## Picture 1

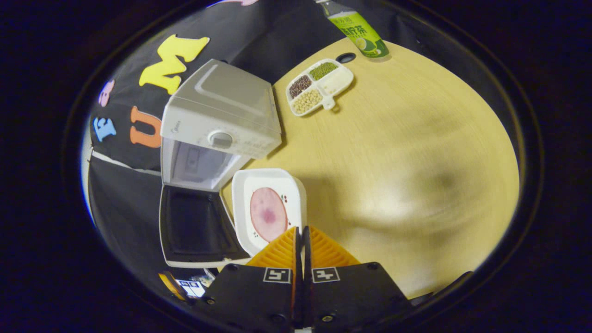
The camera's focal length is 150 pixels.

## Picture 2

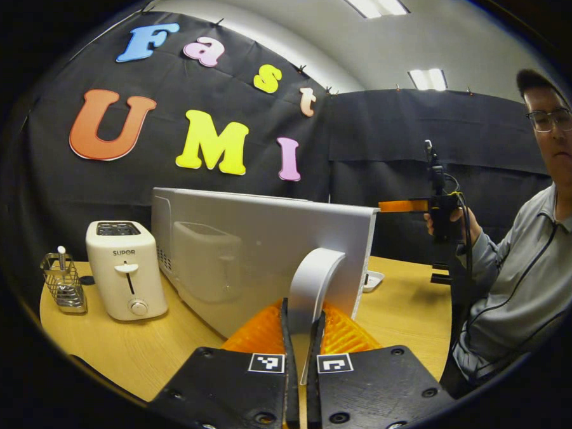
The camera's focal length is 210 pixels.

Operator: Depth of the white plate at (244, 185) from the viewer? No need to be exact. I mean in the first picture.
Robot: 0.25 meters
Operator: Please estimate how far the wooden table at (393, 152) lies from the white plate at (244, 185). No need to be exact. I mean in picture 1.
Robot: 0.24 meters
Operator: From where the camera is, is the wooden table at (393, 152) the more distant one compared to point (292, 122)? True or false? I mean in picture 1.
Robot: false
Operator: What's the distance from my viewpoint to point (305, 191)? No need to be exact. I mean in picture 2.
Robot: 1.21 meters
